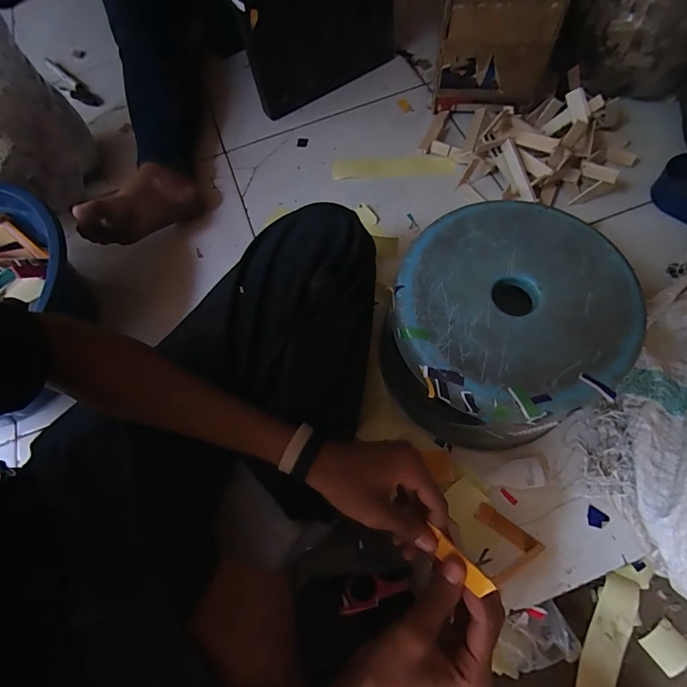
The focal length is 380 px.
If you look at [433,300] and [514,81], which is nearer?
[433,300]

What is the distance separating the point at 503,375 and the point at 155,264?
0.604 m

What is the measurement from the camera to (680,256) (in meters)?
0.537

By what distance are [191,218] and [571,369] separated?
0.577 m

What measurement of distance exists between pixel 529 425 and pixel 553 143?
42.2 centimetres

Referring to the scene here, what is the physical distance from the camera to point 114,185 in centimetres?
68.8

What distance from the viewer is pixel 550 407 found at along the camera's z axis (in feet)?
1.073

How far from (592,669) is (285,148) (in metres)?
0.889

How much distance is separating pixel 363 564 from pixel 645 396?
33.9 cm

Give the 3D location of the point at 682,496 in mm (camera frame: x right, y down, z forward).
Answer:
(306, 138, 346)

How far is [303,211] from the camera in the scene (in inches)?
17.25

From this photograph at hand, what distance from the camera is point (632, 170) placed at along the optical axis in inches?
23.73

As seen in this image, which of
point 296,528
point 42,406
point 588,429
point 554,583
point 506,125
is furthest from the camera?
point 506,125

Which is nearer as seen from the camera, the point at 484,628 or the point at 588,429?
the point at 484,628

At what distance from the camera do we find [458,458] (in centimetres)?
46.6

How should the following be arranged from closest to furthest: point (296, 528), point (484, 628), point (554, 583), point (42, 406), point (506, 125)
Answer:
point (484, 628) → point (296, 528) → point (554, 583) → point (42, 406) → point (506, 125)

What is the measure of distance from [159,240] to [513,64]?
0.615 metres

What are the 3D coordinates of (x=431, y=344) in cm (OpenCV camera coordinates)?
(8.1, 0.1, 35.4)

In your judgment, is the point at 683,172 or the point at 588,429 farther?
the point at 683,172

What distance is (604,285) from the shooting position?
363 millimetres

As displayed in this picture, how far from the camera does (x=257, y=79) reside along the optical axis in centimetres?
89.6

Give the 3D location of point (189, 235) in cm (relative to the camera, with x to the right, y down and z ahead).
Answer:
(-24.9, -17.4, 62.2)

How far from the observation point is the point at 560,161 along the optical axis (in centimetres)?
54.8
